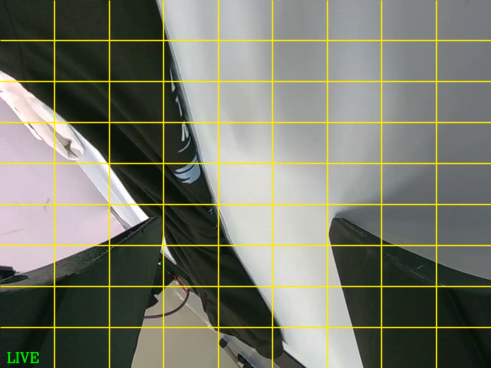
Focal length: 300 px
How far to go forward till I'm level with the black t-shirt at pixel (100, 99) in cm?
Approximately 8.0 centimeters
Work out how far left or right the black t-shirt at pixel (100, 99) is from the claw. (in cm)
9.3 centimeters to the left
